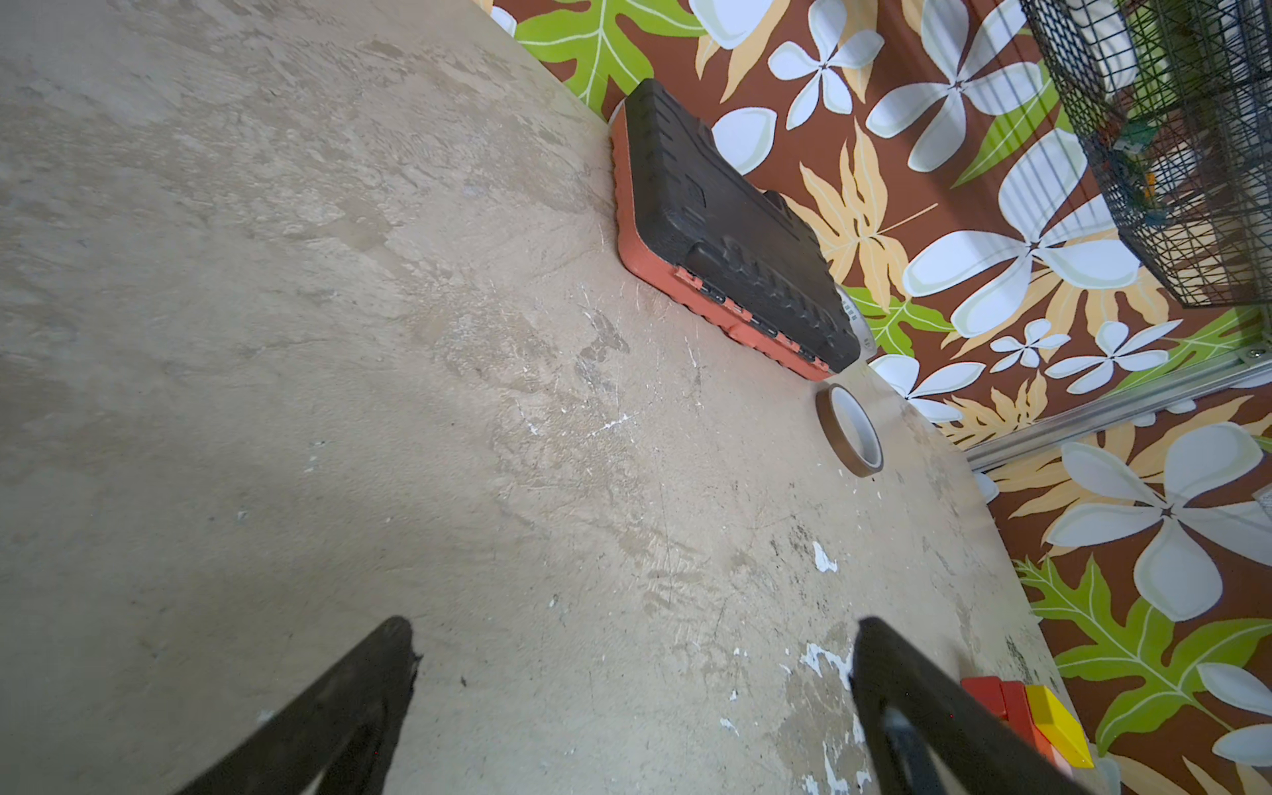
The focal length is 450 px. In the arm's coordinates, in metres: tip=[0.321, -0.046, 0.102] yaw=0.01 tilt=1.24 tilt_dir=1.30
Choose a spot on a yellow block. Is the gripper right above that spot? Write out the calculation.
Yellow block: at (1057, 724)
Spot straight below the gripper: (458, 698)
Offset right in the picture ≈ 0.443 m
Offset up in the picture ≈ 0.005 m, after correcting for the viewing angle (in raw pixels, the point is below the landing spot)
Picture right, in the arm's axes = (cos(yaw), sin(yaw)) = (cos(0.01), sin(0.01)) = (1.000, 0.010)
Picture up, in the arm's axes = (-sin(yaw), cos(yaw)) = (-0.010, 1.000)
Move = offset right * picture right + offset up * picture up = 0.443 * (1.000, 0.010) + 0.005 * (-0.010, 1.000) = (0.443, 0.009) m
New position = tip + move = (0.321, -0.046) + (0.443, 0.009) = (0.764, -0.037) m
Length of the move = sqrt(0.443^2 + 0.009^2) = 0.443 m
Lined up (within 0.02 m)? 0.443 >= 0.02, so no
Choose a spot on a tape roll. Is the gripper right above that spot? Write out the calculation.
Tape roll: at (841, 426)
Spot straight below the gripper: (458, 698)
Offset right in the picture ≈ 0.314 m
Offset up in the picture ≈ 0.223 m
Picture right, in the arm's axes = (cos(yaw), sin(yaw)) = (cos(0.01), sin(0.01)) = (1.000, 0.010)
Picture up, in the arm's axes = (-sin(yaw), cos(yaw)) = (-0.010, 1.000)
Move = offset right * picture right + offset up * picture up = 0.314 * (1.000, 0.010) + 0.223 * (-0.010, 1.000) = (0.312, 0.226) m
New position = tip + move = (0.321, -0.046) + (0.312, 0.226) = (0.633, 0.180) m
Length of the move = sqrt(0.312^2 + 0.226^2) = 0.385 m
Lined up (within 0.02 m)? 0.385 >= 0.02, so no
